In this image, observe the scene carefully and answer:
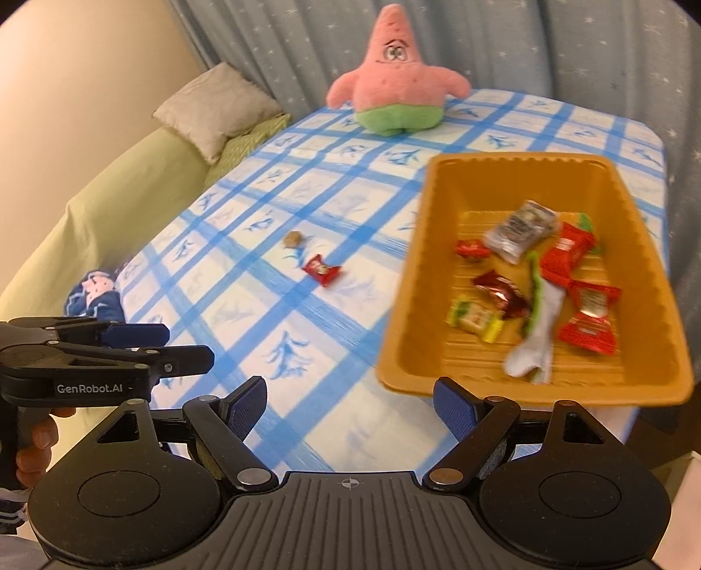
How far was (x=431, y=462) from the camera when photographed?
21.4 cm

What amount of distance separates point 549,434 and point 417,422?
180 mm

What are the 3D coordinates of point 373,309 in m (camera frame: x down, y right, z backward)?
(0.006, 0.024, -0.320)

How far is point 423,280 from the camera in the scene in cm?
25.2

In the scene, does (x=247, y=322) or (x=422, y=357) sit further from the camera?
(x=247, y=322)

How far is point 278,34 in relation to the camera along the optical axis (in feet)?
3.05

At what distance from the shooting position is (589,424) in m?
0.07

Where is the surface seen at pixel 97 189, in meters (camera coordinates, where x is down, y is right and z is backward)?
(-0.489, -1.071, -1.036)

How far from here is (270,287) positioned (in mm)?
390

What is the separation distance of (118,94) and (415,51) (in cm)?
153.5

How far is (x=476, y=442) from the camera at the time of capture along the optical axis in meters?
0.07

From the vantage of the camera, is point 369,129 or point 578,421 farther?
point 369,129

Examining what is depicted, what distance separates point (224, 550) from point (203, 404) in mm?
56

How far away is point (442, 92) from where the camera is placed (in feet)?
1.52

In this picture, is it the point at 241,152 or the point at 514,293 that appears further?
the point at 241,152

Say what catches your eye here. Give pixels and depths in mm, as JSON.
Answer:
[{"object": "red wrapped candy", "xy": [322, 271], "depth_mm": 356}, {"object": "orange tray", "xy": [416, 272], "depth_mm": 245}, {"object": "pink starfish plush", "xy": [397, 86], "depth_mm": 440}]

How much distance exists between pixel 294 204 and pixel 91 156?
4.749ft

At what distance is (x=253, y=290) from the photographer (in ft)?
1.31
